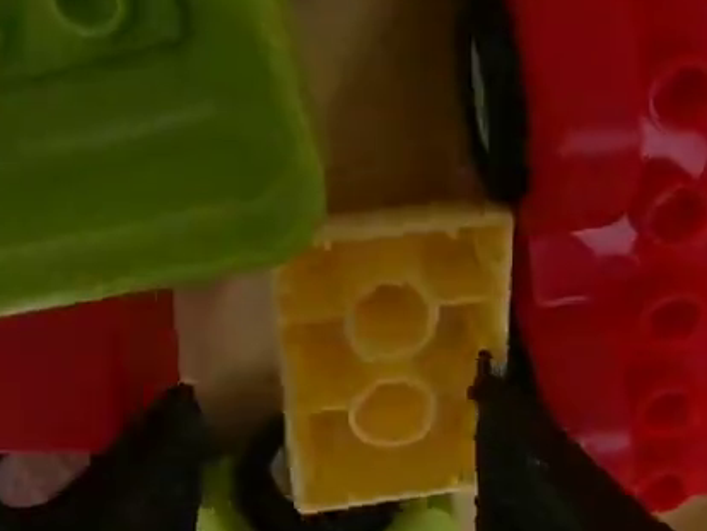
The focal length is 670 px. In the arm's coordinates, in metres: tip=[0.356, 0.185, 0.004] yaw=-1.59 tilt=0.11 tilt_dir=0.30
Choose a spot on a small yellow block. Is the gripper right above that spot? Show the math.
Small yellow block: pixel (391, 417)
Where the gripper would land: (339, 415)
Error right in the image ~ 0.008 m
Error up in the image ~ 0.000 m
Image right, in the arm's axes = (cos(yaw), sin(yaw)) = (cos(-1.59), sin(-1.59)) = (-0.019, -1.000)
Image up, in the arm's axes = (-sin(yaw), cos(yaw)) = (1.000, -0.019)
Move = error right * image right + error up * image up = 0.008 * (-0.019, -1.000) + 0.000 * (1.000, -0.019) = (0.000, -0.008) m
Target = tip + move = (0.356, 0.185) + (0.000, -0.008) = (0.356, 0.177) m
Distance to move = sqrt(0.000**2 + (-0.008)**2) = 0.008 m
Lined up (within 0.02 m)? 0.008 < 0.02, so yes
